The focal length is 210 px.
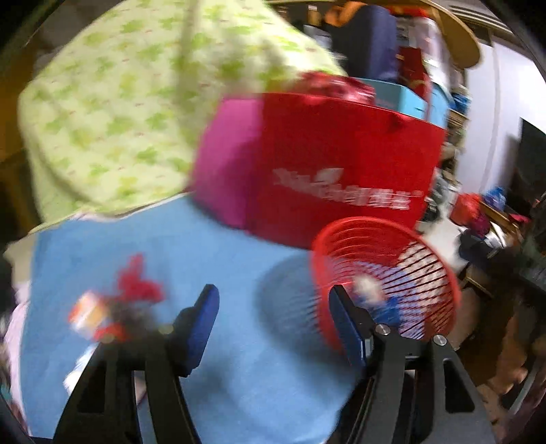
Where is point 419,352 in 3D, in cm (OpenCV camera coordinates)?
(6.0, 4.9, 5.9)

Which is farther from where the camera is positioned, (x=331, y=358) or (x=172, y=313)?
(x=172, y=313)

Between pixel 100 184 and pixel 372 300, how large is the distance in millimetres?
962

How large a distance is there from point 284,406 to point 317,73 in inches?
27.15

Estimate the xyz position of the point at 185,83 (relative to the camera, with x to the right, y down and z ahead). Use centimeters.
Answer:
(-36.3, -62.4, 65.0)

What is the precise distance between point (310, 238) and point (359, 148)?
0.216 m

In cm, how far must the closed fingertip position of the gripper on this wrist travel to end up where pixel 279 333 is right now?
21.6

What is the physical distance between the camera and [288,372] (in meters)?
0.254

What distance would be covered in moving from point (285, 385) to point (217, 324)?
0.148 metres

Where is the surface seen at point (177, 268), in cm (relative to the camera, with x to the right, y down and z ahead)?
(-20.4, 7.4, 41.5)

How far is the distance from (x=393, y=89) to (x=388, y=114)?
0.366m

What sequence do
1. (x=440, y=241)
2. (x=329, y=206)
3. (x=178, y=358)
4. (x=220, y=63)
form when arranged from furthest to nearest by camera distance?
(x=440, y=241) > (x=220, y=63) > (x=329, y=206) > (x=178, y=358)

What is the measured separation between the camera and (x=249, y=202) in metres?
0.489

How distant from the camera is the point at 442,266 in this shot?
0.842ft

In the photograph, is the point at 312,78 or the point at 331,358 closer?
the point at 331,358

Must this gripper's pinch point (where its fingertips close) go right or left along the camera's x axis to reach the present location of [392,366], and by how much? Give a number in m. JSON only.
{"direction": "right", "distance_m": 0.042}

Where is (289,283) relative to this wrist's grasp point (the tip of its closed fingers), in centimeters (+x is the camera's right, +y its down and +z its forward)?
(3.3, 6.1, 26.5)

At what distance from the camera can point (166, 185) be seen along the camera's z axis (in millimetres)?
778

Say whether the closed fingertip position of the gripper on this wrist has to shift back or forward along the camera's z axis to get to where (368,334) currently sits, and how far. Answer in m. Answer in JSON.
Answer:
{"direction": "back", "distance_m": 0.058}

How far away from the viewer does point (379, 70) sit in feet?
1.571

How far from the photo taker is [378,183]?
0.309m

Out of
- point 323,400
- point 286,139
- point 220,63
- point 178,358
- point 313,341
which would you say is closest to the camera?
point 178,358

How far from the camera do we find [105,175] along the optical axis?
647mm

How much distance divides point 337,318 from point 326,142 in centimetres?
26.9

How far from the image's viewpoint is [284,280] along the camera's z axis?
40.2cm

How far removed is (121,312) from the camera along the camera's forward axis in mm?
262

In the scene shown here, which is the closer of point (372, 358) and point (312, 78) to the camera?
point (372, 358)
